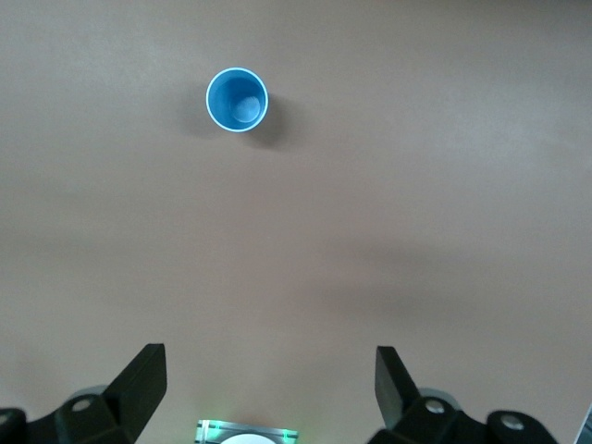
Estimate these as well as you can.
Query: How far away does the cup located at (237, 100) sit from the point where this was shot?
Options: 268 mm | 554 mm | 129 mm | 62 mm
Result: 554 mm
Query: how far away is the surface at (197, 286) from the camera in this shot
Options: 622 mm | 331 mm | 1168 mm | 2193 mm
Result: 622 mm
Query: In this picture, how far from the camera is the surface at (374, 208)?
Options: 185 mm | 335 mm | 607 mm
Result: 607 mm
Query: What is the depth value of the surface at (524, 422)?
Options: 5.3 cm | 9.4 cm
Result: 9.4 cm
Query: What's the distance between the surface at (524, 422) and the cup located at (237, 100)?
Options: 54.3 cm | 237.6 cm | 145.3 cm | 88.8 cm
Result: 54.3 cm
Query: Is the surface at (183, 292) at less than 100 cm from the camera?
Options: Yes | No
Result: Yes
